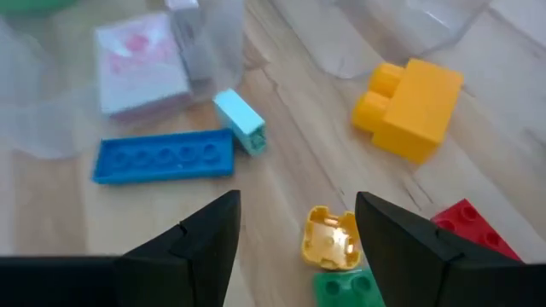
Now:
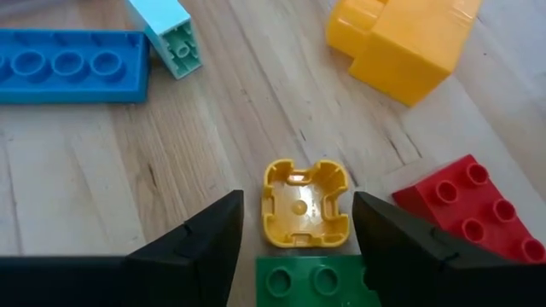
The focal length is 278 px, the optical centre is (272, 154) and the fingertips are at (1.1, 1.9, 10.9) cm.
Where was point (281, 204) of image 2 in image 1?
[318, 236]
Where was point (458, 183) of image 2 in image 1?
[455, 220]
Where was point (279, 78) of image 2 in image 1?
[321, 150]
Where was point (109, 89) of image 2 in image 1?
[213, 169]
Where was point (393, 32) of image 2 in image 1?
[398, 118]
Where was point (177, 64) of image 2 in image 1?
[254, 149]
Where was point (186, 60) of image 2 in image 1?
[259, 146]
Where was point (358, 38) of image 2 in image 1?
[375, 121]
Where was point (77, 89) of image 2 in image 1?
[193, 169]
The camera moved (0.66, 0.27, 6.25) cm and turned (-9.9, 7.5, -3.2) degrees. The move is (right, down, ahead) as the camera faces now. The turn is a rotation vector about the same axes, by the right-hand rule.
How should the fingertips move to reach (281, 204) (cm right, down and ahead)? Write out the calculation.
In image 1: (318, 236)
Lens distortion: too large to triangulate
Depth by eye ≈ 12.0 cm
Right of the camera = (x - centre x) * depth / focal length = (281 - 272) * 12.0 / 278 = 0.4 cm
Down from the camera = (y - centre y) * depth / focal length = (204 - 154) * 12.0 / 278 = 2.2 cm
From the fingertips = (right, down, depth) - fingertips = (0.4, 2.2, 12.0) - (1.1, 1.9, 10.9) = (-0.7, 0.3, 1.1) cm
Between the fingers? maybe
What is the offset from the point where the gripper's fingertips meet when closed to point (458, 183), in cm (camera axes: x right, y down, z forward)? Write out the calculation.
In image 1: (455, 220)
Lens distortion: small
With the camera's turn undone = (455, 220) rotated by (9.9, -7.5, 3.2) degrees = (401, 176)
Parallax in x = 401 - 458 = -57 px
Pixels from centre = 401 - 272 = 129 px
Depth = (focal length * move right - pixels from centre * move ahead) / parallax = (278 * 0.66 - 129 * 6.25) / (-57) = (183.48 - 806.25) / (-57) = -622.77 / (-57) = 10.9 cm
Right of the camera = (x - centre x) * depth / focal length = (458 - 272) * 10.9 / 278 = 7.3 cm
Down from the camera = (y - centre y) * depth / focal length = (183 - 154) * 10.9 / 278 = 1.1 cm
From the fingertips = (right, down, depth) - fingertips = (7.3, 1.1, 10.9) - (1.1, 1.9, 10.9) = (6.2, -0.8, 0.0) cm
Between the fingers? no
